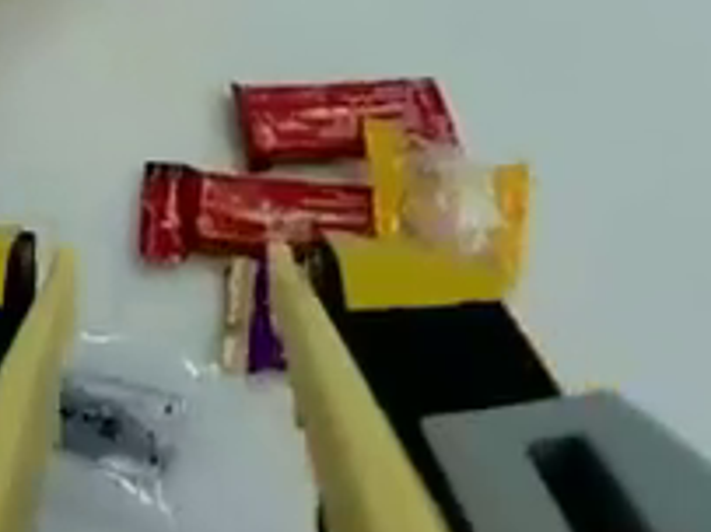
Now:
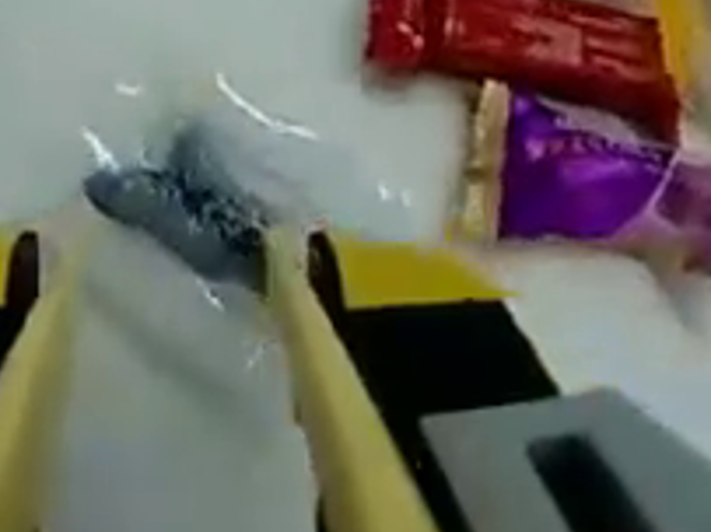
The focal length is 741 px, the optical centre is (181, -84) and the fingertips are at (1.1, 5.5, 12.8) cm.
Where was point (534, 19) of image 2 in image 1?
[270, 208]
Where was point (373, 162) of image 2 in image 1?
[154, 329]
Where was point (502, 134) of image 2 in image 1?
[250, 293]
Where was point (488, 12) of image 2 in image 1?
[231, 207]
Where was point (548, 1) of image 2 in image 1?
[283, 190]
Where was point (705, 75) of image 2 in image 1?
[422, 230]
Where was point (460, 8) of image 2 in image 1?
[209, 207]
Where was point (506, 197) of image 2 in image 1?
[255, 345]
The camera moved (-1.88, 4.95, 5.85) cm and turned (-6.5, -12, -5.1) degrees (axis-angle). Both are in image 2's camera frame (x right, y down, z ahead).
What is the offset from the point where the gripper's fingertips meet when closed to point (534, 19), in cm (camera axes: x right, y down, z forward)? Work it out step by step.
In image 1: (270, 208)
Lens distortion: too large to triangulate
Estimated depth ≈ 17.0 cm
Right of the camera ≈ 8.9 cm
Down from the camera ≈ 2.6 cm
Offset = (right, down, depth) − fingertips = (8.9, 2.6, 17.0) − (1.1, 5.5, 12.8) = (7.8, -2.9, 4.2) cm
Would closing now pinch that exact spot? no
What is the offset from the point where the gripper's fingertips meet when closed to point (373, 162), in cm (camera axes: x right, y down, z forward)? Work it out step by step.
In image 1: (154, 329)
Lens distortion: too large to triangulate
Estimated depth ≈ 16.2 cm
Right of the camera ≈ 4.5 cm
Down from the camera ≈ 5.8 cm
Offset = (right, down, depth) − fingertips = (4.5, 5.8, 16.2) − (1.1, 5.5, 12.8) = (3.4, 0.3, 3.4) cm
Would closing now pinch that exact spot? no
